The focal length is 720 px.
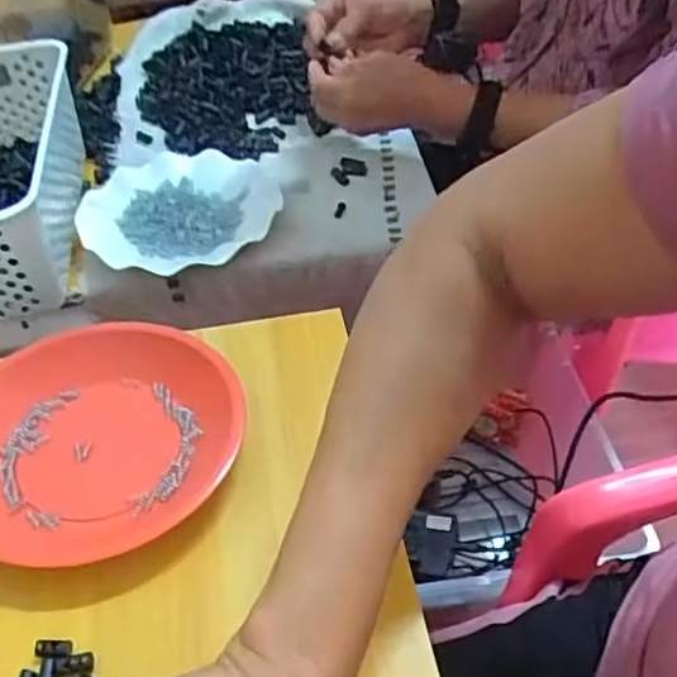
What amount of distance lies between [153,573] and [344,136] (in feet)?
1.655

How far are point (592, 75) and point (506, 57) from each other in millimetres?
130

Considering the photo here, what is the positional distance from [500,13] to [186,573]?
0.691m

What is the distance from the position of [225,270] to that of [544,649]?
1.303ft

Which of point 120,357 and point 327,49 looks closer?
point 120,357

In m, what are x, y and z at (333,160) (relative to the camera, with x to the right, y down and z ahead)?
(-0.007, -0.177, 0.771)

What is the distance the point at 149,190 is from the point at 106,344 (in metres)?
0.265

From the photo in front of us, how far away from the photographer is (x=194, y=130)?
825 mm

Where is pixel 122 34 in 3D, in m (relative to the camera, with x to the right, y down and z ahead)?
(-0.294, -0.403, 1.031)

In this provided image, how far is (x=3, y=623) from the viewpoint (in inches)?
14.69

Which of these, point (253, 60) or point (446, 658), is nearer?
point (446, 658)

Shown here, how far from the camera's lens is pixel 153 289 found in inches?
25.49

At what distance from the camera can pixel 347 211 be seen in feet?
2.311

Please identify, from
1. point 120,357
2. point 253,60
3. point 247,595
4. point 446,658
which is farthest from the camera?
point 253,60

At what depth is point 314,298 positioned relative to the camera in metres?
0.686

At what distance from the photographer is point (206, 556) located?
0.404 metres

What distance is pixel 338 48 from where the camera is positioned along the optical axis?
78.3 centimetres

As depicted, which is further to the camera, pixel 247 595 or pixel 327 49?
pixel 327 49

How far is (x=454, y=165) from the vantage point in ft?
2.403

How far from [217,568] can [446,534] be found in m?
0.372

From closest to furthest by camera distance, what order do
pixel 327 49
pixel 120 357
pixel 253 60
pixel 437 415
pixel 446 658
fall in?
1. pixel 437 415
2. pixel 446 658
3. pixel 120 357
4. pixel 327 49
5. pixel 253 60

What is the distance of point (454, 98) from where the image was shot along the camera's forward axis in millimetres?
700

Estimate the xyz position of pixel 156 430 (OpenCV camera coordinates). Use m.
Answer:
(-0.123, 0.063, 0.477)
